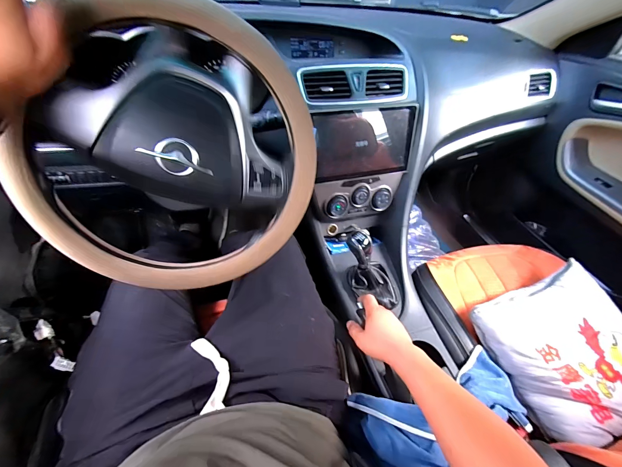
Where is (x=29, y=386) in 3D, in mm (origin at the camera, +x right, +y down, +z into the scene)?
(-545, 296, 556)

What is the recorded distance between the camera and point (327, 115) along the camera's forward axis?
0.588 meters

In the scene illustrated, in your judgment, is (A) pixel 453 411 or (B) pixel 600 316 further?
(B) pixel 600 316

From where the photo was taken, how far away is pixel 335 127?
23.73 inches

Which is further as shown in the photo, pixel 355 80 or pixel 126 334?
pixel 355 80

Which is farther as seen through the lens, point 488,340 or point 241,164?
point 488,340

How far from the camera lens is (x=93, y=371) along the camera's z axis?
1.407ft

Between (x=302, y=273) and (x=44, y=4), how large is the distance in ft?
1.582

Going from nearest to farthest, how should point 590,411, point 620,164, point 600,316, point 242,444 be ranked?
point 242,444
point 590,411
point 600,316
point 620,164

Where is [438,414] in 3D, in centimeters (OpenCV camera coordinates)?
(17.4, 24.6, 39.1)

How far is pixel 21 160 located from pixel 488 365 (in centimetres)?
82.8

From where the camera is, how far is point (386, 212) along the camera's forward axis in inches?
29.80

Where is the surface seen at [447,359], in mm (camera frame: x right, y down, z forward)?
(284, 262, 597)

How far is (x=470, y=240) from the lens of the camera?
4.131ft

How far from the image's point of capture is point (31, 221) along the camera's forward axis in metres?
0.344

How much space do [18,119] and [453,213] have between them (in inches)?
54.09

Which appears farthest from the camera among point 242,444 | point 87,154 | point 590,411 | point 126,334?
point 590,411

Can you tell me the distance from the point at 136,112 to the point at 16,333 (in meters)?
0.433

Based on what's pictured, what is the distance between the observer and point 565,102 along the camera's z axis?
33.86 inches

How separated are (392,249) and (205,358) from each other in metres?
0.501

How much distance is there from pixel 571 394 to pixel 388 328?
40.4 centimetres

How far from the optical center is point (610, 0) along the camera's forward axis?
0.713 m

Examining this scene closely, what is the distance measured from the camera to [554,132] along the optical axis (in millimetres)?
891
